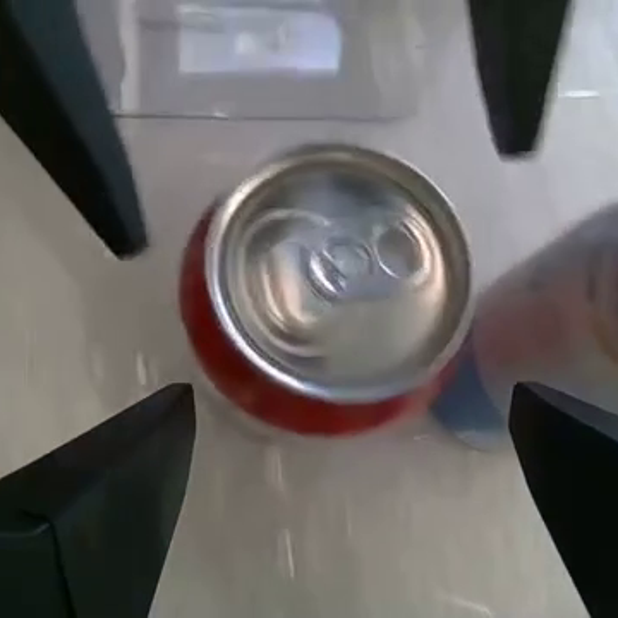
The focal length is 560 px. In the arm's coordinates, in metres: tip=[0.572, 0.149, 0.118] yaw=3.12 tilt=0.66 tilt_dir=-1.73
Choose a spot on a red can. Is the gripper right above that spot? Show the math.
Red can: at (325, 277)
Going straight down, the gripper lands at: (359, 404)
Gap right in the image ≈ -0.008 m
Gap up in the image ≈ 0.023 m
Image right, in the arm's axes = (cos(yaw), sin(yaw)) = (cos(3.12), sin(3.12)) = (-1.000, 0.022)
Image up, in the arm's axes = (-sin(yaw), cos(yaw)) = (-0.022, -1.000)
Move = gap right × image right + gap up × image up = -0.008 × (-1.000, 0.022) + 0.023 × (-0.022, -1.000) = (0.007, -0.023) m
New position = tip + move = (0.572, 0.149) + (0.007, -0.023) = (0.579, 0.126) m
Distance to move = √(0.007² + (-0.023)²) = 0.024 m
Lined up (within 0.02 m)? 0.024 ≥ 0.02, so no
